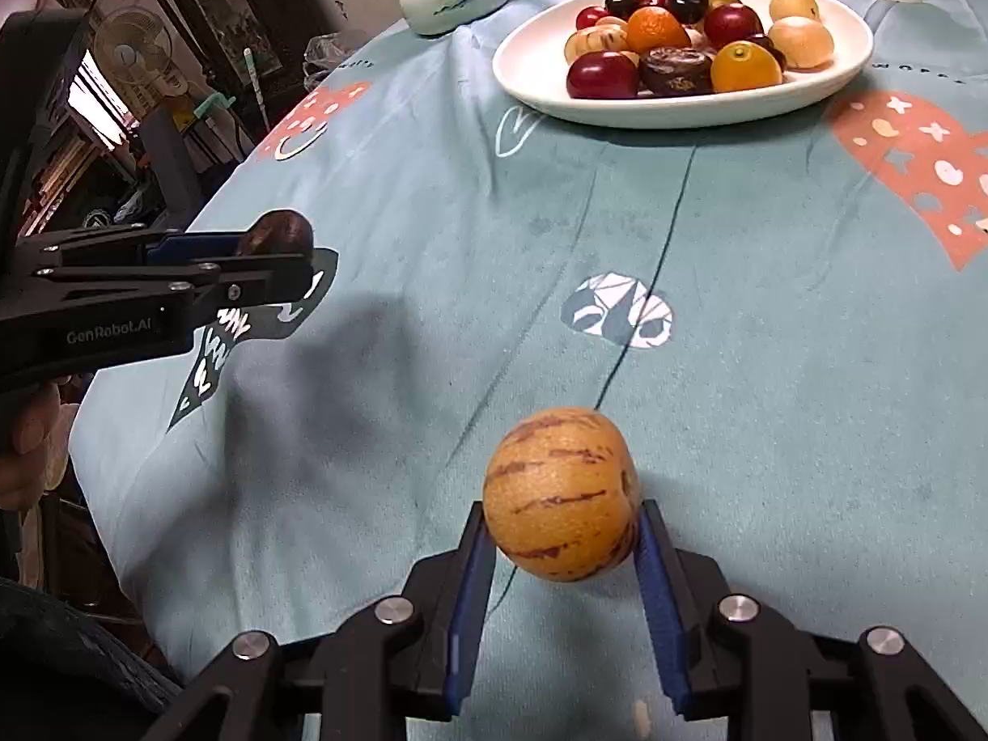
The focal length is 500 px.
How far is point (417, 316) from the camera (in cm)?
22.1
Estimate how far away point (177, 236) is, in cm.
15.3
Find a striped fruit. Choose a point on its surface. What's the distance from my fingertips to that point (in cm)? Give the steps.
Where the fingertips would meet: pixel (572, 527), depth ≈ 12.9 cm
Striped fruit: pixel (561, 502), depth ≈ 9.6 cm
Forward = object depth − fingertip depth = 9.6 − 12.9 = -3.3 cm
Right of the fingertips ≈ -0.2 cm
Down from the fingertips ≈ -1.4 cm
Distance = √(forward² + right² + down²) = √((-3.3)² + (-0.2)² + (-1.4)²) = 3.6 cm
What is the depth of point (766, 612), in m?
0.073
